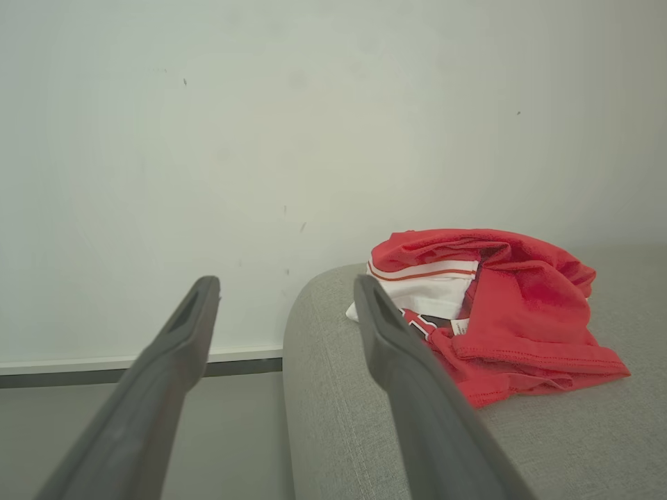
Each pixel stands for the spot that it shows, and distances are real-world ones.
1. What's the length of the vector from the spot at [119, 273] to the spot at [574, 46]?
88.3 cm
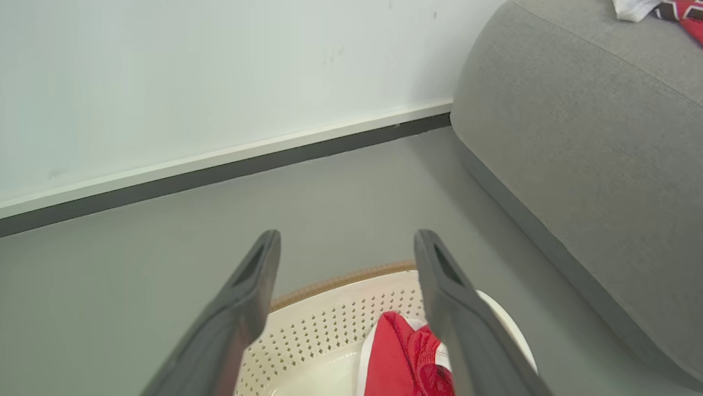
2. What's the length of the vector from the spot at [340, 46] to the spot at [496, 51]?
25.0 cm
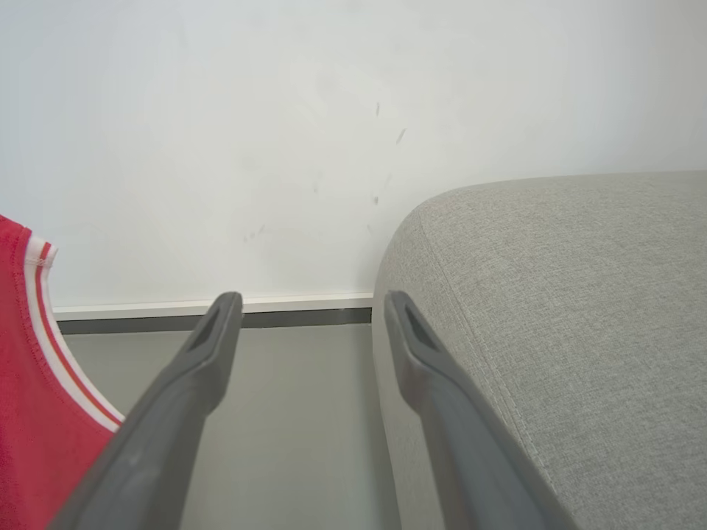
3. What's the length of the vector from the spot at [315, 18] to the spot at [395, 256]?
28.7 cm
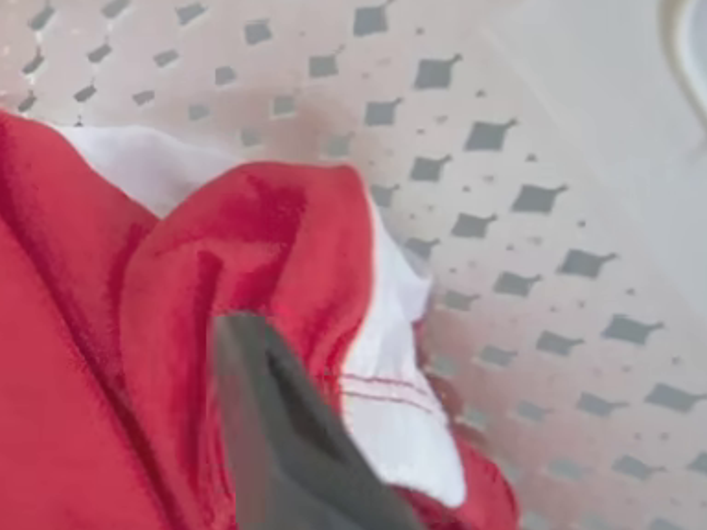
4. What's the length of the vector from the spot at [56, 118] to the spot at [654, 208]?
10.4 cm
